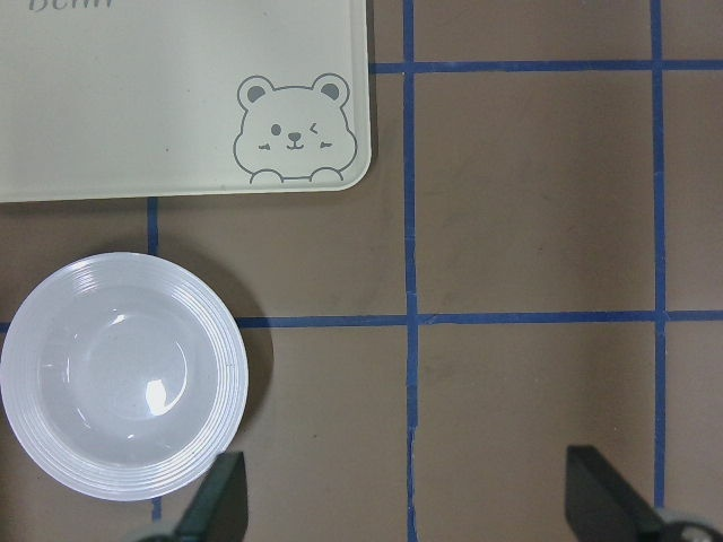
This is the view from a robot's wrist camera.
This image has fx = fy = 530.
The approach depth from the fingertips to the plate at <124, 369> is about 33.0 centimetres.
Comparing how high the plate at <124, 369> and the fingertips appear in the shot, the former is higher.
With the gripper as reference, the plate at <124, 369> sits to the left.
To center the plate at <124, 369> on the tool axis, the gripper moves 23.9 centimetres left and 7.3 centimetres down.
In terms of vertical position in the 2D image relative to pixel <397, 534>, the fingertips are further up.
